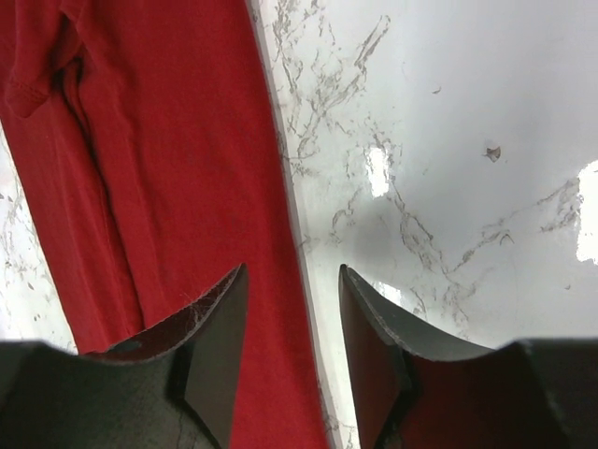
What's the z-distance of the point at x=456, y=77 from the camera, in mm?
118 mm

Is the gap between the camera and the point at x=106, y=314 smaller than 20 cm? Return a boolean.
false

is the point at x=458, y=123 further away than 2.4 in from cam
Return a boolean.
true

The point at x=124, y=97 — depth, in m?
0.197 m

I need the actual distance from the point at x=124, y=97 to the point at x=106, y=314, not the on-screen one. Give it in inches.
6.6 in

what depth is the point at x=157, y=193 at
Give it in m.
0.207 m

